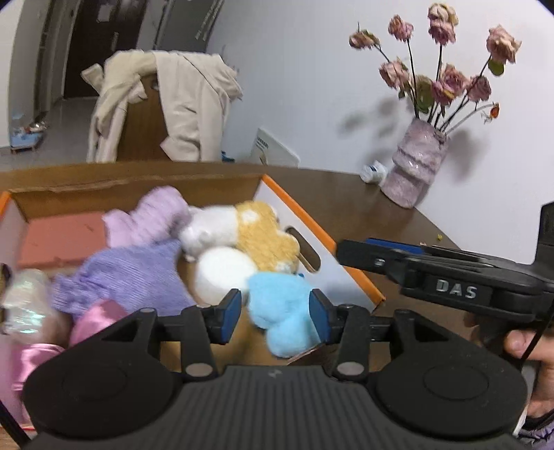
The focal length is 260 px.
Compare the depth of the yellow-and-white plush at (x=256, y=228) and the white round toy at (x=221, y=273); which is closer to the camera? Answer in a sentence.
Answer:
Of the yellow-and-white plush at (x=256, y=228) and the white round toy at (x=221, y=273), the one in front from the camera's view is the white round toy.
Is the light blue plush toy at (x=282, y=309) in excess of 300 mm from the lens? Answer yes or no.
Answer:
no
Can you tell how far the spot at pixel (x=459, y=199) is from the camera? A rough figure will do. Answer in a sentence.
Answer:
The photo places the spot at pixel (x=459, y=199) at a depth of 588 mm.
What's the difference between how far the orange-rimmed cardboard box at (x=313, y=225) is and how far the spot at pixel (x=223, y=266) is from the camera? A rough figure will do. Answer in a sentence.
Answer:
The difference in camera distance, the orange-rimmed cardboard box at (x=313, y=225) minus the spot at pixel (x=223, y=266), is 44 mm.
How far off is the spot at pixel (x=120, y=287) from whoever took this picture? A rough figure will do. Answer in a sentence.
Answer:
The camera is separated from the spot at pixel (x=120, y=287) by 171 mm.
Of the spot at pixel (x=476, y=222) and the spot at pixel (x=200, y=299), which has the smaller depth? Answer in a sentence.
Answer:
Comparing the spot at pixel (x=476, y=222) with the spot at pixel (x=200, y=299), the nearer to the camera is the spot at pixel (x=200, y=299).
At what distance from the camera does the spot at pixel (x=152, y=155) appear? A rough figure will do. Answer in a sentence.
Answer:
Looking through the camera, the spot at pixel (x=152, y=155) is about 853 mm away.
